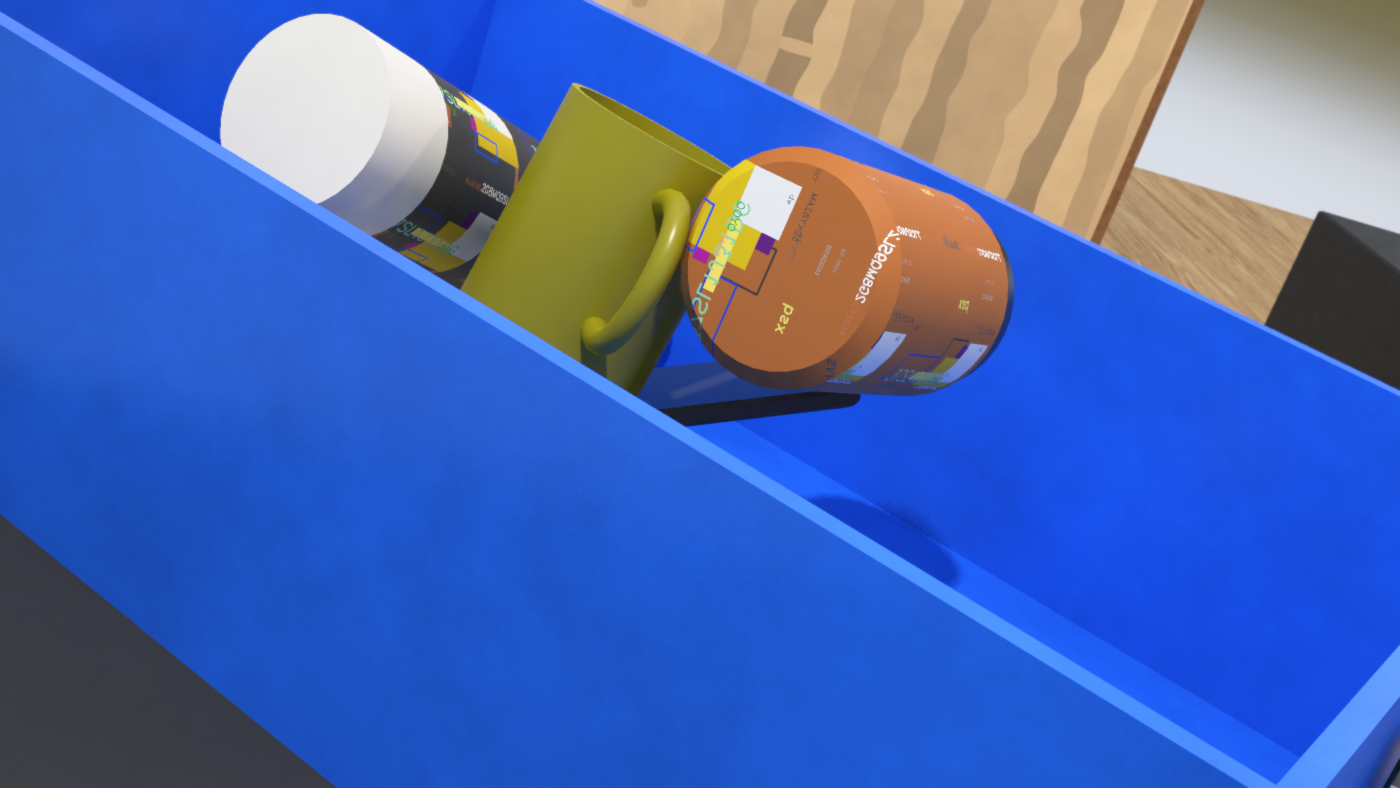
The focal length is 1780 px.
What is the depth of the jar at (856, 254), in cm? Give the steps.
Real size ≈ 8.0 cm
Endpoints: (809, 390), (885, 172)
Size in the image = √((885 − 809)² + (390 − 172)²) = 231 px
Depth = focal length × real size / size in the image = 1780 × 8.0 / 231 = 61.6 cm
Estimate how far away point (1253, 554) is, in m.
0.793
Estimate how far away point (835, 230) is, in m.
0.603
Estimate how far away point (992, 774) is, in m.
0.437
